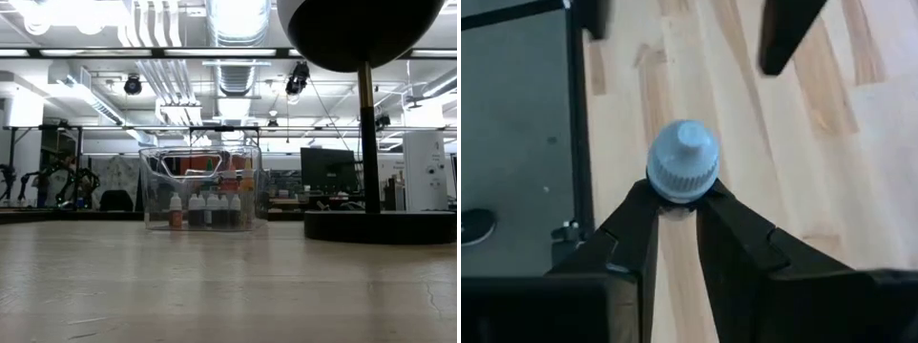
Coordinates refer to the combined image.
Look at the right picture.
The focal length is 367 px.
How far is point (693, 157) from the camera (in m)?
0.080
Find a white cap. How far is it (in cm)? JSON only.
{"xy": [682, 162], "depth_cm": 8.0}
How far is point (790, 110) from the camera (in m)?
0.375
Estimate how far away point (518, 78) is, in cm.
150.2
